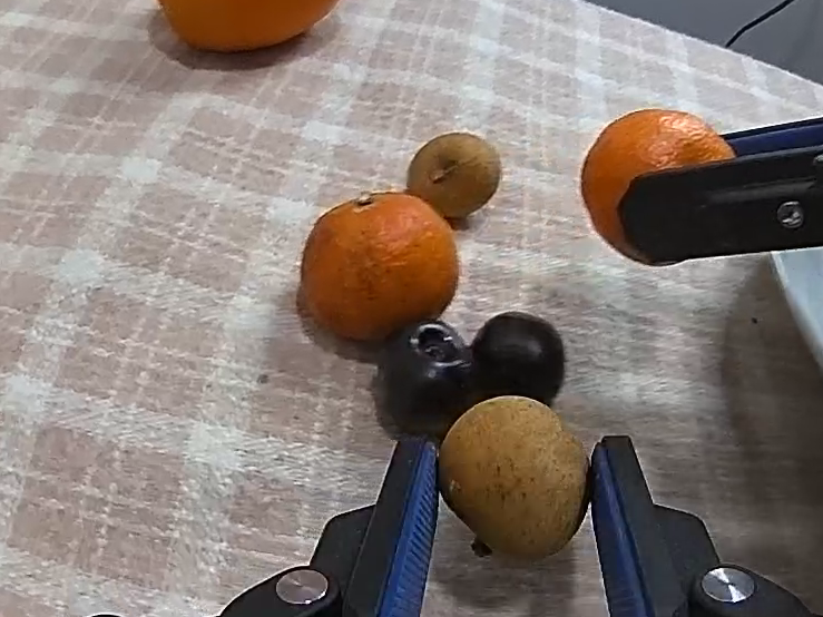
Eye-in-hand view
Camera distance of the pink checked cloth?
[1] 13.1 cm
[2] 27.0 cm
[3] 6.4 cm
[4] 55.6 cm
[1] 13.1 cm
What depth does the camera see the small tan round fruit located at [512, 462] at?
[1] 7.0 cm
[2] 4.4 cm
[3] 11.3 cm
[3] 11.3 cm
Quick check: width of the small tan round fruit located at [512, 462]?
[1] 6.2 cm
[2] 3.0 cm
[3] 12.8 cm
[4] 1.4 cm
[2] 3.0 cm
